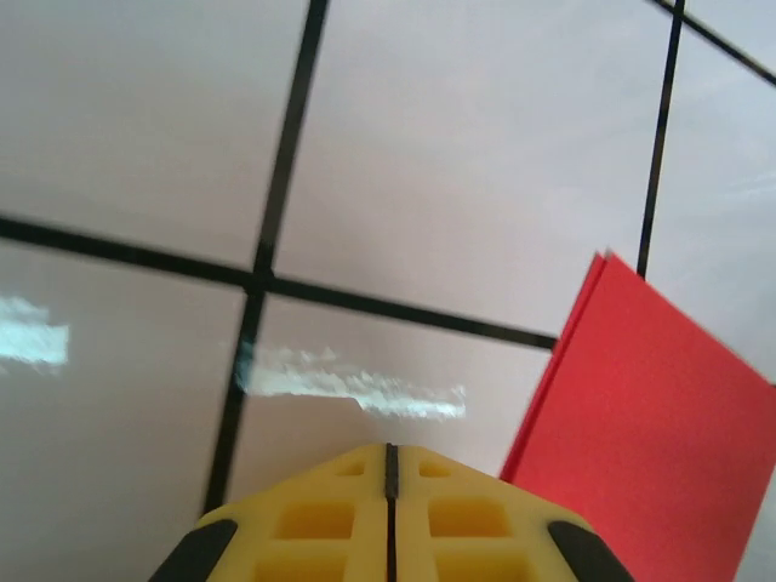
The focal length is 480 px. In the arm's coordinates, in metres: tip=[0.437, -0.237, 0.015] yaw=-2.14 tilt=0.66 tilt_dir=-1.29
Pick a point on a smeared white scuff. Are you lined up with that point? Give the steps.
Smeared white scuff: at (353, 392)
Spot straight below the gripper: (381, 460)
Error right in the picture ≈ -0.006 m
Error up in the picture ≈ 0.015 m
Picture right, in the arm's axes = (cos(yaw), sin(yaw)) = (cos(-2.14), sin(-2.14)) = (-0.539, -0.842)
Picture up, in the arm's axes = (-sin(yaw), cos(yaw)) = (0.842, -0.539)
Move = error right * picture right + error up * picture up = -0.006 * (-0.539, -0.842) + 0.015 * (0.842, -0.539) = (0.016, -0.003) m
New position = tip + move = (0.437, -0.237) + (0.016, -0.003) = (0.453, -0.240) m
Distance to move = sqrt(0.016^2 + (-0.003)^2) = 0.016 m
Lined up (within 0.02 m)? 0.016 < 0.02, so yes
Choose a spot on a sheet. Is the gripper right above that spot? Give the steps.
Sheet: at (661, 424)
Spot straight below the gripper: (381, 460)
Error right in the picture ≈ 0.087 m
Error up in the picture ≈ -0.002 m
Picture right, in the arm's axes = (cos(yaw), sin(yaw)) = (cos(-2.14), sin(-2.14)) = (-0.539, -0.842)
Picture up, in the arm's axes = (-sin(yaw), cos(yaw)) = (0.842, -0.539)
Move = error right * picture right + error up * picture up = 0.087 * (-0.539, -0.842) + (-0.002) * (0.842, -0.539) = (-0.049, -0.072) m
New position = tip + move = (0.437, -0.237) + (-0.049, -0.072) = (0.388, -0.309) m
Distance to move = sqrt((-0.049)^2 + (-0.072)^2) = 0.087 m
Lined up (within 0.02 m)? 0.087 >= 0.02, so no
